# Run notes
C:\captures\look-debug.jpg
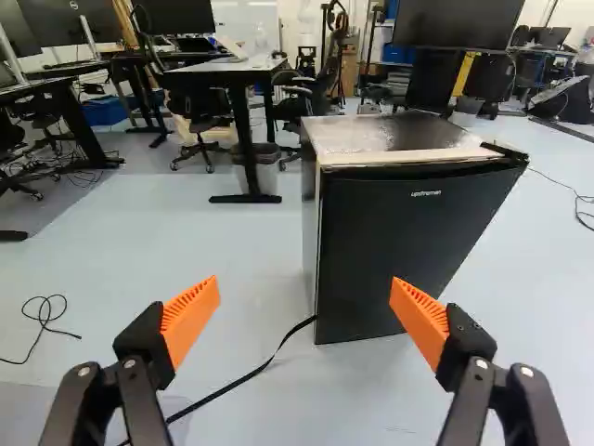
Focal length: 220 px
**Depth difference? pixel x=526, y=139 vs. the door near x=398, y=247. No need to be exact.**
approximately 2.5 meters

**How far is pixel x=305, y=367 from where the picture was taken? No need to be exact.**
approximately 0.9 meters

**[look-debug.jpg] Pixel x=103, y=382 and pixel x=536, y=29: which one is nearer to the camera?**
pixel x=103, y=382

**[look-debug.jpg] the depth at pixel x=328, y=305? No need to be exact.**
approximately 0.7 meters

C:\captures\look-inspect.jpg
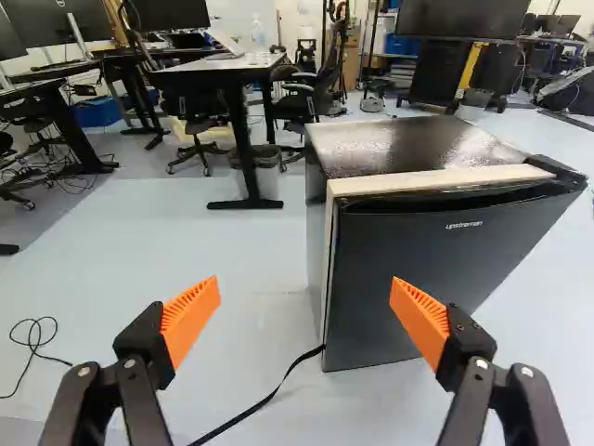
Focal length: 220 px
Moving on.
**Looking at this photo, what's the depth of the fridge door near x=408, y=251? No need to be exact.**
approximately 0.4 meters

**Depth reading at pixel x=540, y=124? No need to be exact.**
approximately 3.3 meters

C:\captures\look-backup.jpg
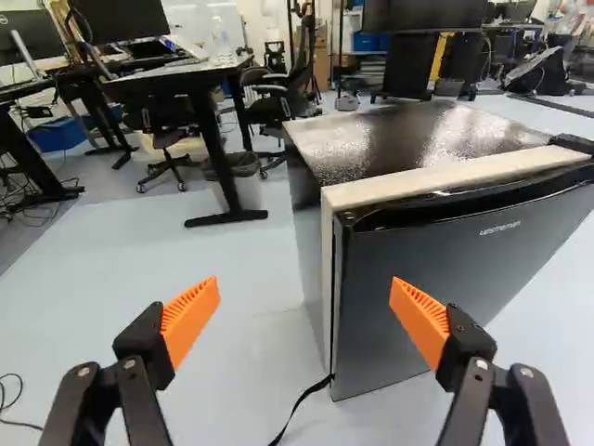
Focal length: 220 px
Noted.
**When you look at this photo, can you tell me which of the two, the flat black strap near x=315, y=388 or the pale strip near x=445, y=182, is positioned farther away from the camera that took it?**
the flat black strap

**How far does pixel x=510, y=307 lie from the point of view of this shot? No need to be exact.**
approximately 0.9 meters

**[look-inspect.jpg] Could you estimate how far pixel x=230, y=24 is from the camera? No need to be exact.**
approximately 3.1 meters

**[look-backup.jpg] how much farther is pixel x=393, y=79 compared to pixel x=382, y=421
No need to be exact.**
approximately 2.8 meters

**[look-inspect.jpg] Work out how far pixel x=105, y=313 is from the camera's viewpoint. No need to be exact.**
approximately 1.0 meters

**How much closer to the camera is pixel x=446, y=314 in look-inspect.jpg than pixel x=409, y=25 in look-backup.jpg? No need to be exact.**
2.6 meters

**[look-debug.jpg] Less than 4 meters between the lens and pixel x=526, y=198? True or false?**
true

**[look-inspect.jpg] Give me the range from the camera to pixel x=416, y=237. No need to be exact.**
approximately 0.4 meters

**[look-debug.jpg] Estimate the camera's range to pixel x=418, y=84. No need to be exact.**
approximately 3.5 meters

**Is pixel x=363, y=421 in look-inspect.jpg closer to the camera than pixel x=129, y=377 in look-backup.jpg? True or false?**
false

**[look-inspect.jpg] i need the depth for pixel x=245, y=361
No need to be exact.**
approximately 0.9 meters

